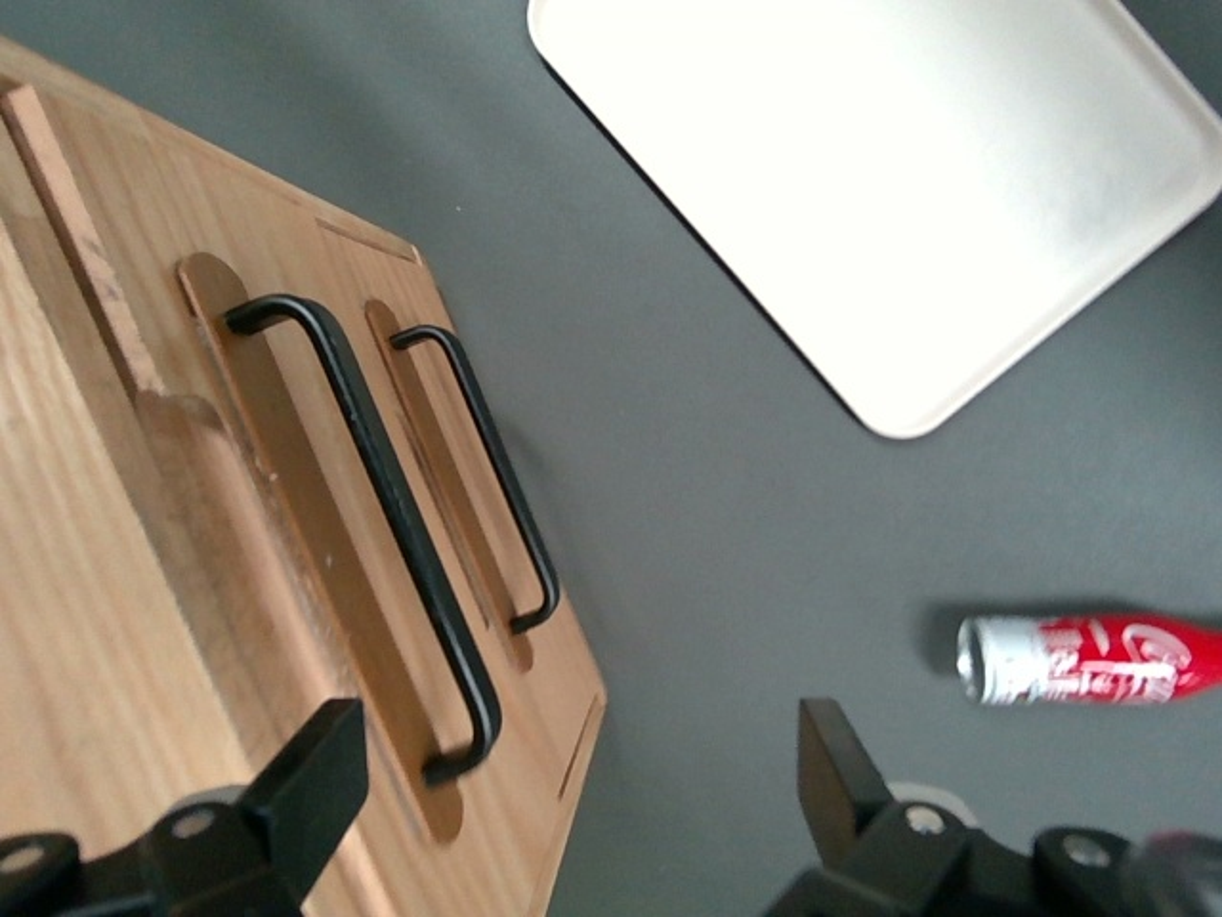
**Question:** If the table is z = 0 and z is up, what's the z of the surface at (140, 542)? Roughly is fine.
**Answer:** 33 centimeters.

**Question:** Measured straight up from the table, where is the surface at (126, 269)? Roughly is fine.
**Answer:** 31 centimeters.

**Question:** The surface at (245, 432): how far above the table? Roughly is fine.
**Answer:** 29 centimeters.

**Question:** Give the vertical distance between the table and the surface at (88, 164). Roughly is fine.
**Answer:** 30 centimeters.

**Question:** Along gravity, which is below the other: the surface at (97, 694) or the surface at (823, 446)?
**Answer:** The surface at (823, 446).

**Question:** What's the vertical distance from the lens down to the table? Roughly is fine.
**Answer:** 50 centimeters.

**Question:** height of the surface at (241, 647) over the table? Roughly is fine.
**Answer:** 32 centimeters.

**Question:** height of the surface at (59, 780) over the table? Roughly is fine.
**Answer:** 33 centimeters.

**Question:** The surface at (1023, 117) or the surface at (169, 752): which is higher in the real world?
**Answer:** The surface at (169, 752).

